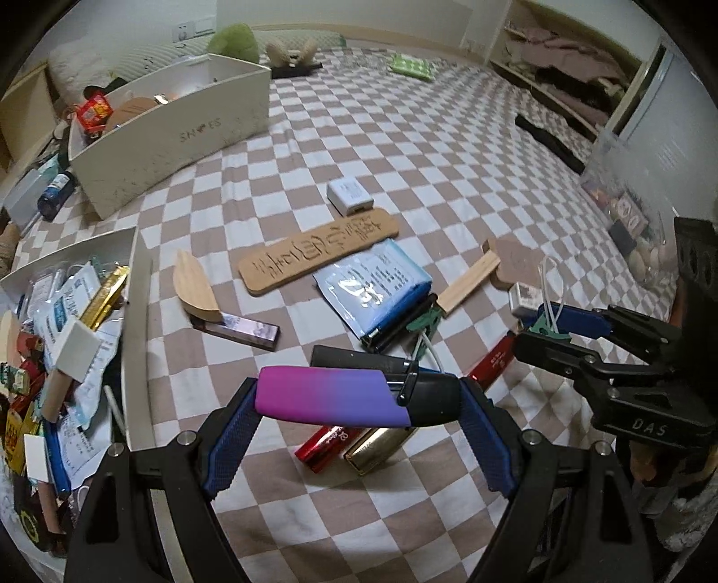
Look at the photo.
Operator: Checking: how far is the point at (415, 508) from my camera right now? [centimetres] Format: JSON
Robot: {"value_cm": 16.3}
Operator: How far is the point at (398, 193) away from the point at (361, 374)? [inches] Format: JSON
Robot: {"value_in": 11.1}
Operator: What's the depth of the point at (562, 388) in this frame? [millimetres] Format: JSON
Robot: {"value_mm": 227}
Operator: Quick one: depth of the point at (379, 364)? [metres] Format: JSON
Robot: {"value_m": 0.198}
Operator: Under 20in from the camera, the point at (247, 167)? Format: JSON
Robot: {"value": true}
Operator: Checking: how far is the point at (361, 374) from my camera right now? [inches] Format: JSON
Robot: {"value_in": 4.2}
